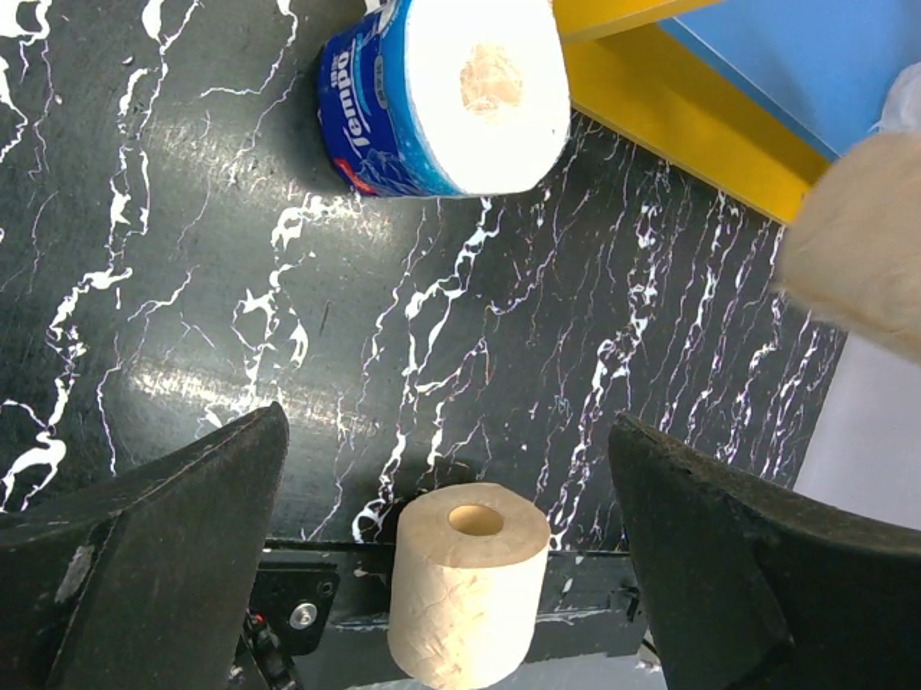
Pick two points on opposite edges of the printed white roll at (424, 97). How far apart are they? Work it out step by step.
Actual size ≈ 14.0 cm
Edge pixels: (320, 97), (567, 97)
Size in the image = 567 - 320 = 247 px
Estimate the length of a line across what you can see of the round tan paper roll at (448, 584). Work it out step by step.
Actual size ≈ 10.4 cm
Edge pixels: (394, 579), (538, 593)
Size in the image = √((538 - 394)² + (593 - 579)²) = 145 px
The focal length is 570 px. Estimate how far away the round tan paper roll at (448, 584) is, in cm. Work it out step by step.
Distance from the camera = focal length · actual size / size in the image = 570 · 10.4 / 145 = 40.9 cm
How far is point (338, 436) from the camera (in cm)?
39.8
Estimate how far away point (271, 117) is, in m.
0.327
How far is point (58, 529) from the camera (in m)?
0.069
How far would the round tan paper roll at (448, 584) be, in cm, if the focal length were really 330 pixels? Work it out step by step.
Distance from the camera = focal length · actual size / size in the image = 330 · 10.4 / 145 = 23.7 cm
